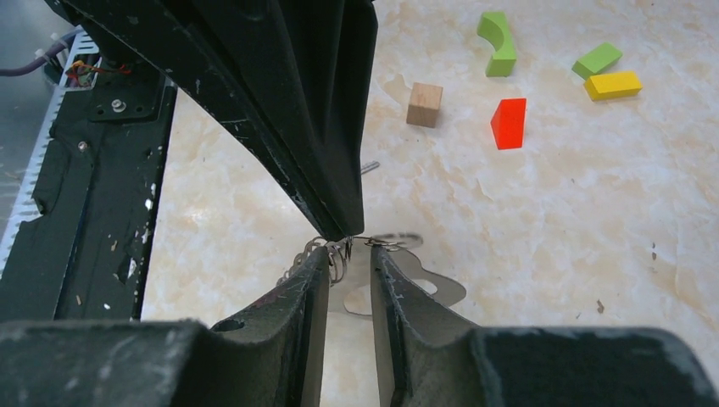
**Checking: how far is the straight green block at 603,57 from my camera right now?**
Close to 40.3cm.

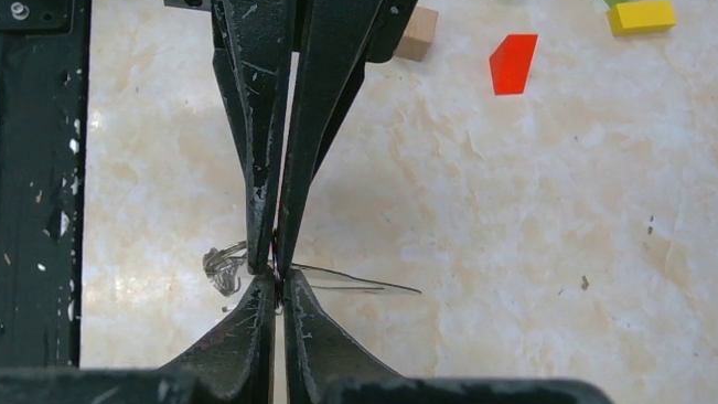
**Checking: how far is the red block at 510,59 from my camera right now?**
Close to 38.3cm.

